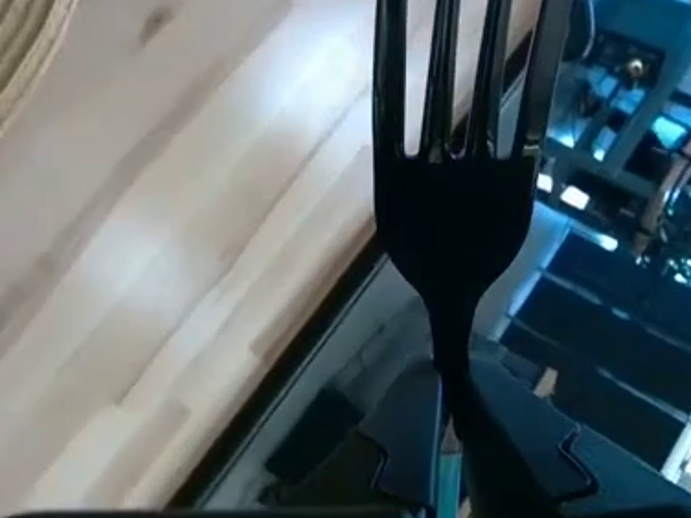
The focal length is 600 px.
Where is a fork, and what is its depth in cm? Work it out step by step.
Pixel: (453, 193)
Endpoints: (375, 163), (535, 173)
Apparent span = √((535 − 375)² + (173 − 163)²) = 160 px
Real span ≈ 2.6 cm
Depth = focal length × real span ÷ apparent span = 600 × 2.6 ÷ 160 = 9.8 cm
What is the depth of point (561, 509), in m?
0.061
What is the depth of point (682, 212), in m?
3.342
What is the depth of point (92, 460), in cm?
35.1
